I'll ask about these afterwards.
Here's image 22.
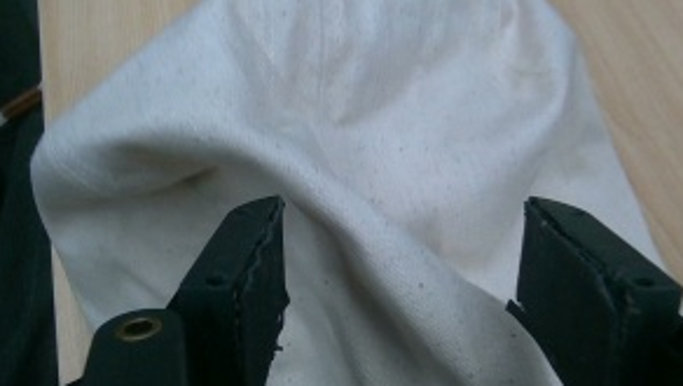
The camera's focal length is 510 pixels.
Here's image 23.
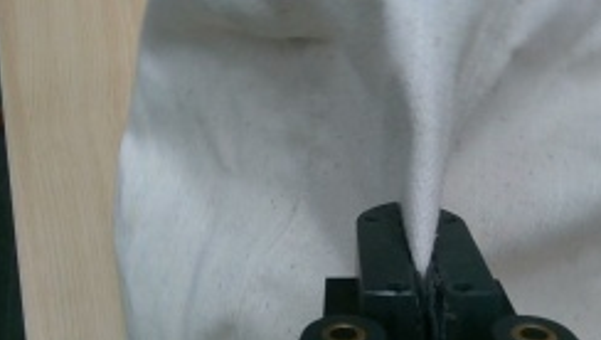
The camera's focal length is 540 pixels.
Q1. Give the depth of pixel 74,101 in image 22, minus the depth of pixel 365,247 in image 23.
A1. 5.9 inches

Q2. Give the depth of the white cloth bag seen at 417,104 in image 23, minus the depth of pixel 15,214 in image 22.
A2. -7.6 inches

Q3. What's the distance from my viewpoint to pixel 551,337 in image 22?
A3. About 3.4 inches

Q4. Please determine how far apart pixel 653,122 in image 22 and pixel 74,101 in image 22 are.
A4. About 10.9 inches

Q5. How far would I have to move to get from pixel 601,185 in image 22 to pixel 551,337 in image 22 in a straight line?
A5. About 5.7 inches

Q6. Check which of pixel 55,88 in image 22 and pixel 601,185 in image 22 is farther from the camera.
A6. Pixel 55,88 in image 22

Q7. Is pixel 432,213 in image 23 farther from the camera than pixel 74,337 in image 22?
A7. No

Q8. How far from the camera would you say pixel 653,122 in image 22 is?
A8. About 9.5 inches

